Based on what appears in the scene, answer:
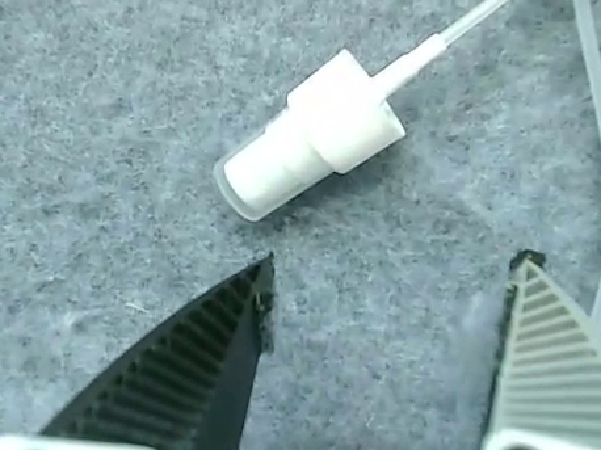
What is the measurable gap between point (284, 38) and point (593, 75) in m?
0.071

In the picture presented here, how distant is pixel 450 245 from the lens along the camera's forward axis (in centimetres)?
14.3

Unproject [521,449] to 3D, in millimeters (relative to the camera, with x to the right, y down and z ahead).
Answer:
(27, 28, 76)

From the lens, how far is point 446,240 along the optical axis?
5.63 inches

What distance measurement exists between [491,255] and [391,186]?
2.9 cm

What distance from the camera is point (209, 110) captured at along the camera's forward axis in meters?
0.145

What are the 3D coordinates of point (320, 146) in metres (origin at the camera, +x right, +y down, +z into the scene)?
(0.004, -0.017, 0.125)

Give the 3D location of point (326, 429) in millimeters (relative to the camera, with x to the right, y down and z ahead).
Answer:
(6, 52, 155)

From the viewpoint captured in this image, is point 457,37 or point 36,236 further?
point 36,236

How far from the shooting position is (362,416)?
15.3 cm

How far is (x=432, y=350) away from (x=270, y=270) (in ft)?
0.149

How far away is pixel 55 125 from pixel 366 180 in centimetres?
8.0

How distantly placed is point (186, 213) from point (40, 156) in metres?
0.041

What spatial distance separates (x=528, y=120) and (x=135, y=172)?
96 mm

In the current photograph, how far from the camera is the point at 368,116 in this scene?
121mm

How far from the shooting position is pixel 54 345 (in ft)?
0.525

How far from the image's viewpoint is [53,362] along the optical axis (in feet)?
0.528

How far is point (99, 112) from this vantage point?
0.485 ft

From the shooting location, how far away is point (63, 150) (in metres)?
0.151
